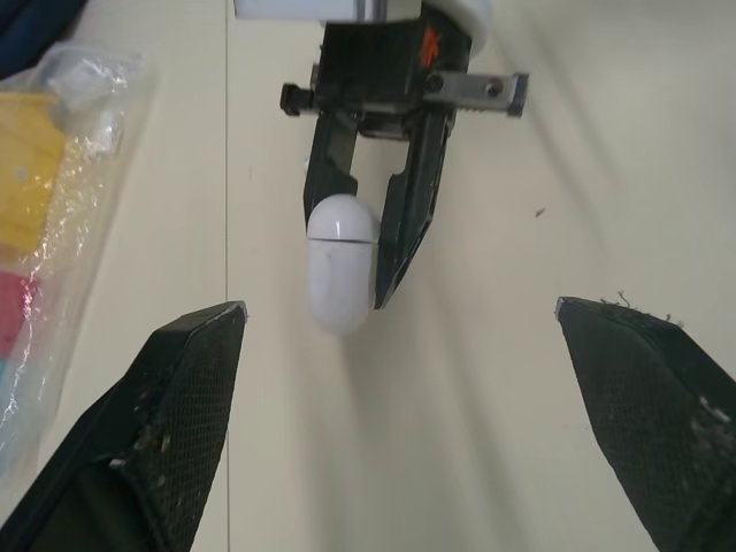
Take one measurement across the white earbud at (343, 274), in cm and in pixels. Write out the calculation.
Physical size: about 5.0 cm
Edge pixels: (343, 194), (343, 334)
Size in the image = 334 - 194 = 140 px
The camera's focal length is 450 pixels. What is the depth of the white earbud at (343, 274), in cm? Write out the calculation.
Distance = focal length * physical size / size in the image = 450 * 5.0 / 140 = 16.1 cm
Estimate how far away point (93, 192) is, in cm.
43.8
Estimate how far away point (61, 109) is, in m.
0.44
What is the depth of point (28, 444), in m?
0.34
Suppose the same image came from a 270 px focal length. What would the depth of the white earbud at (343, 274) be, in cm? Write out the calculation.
Distance = focal length * physical size / size in the image = 270 * 5.0 / 140 = 9.6 cm
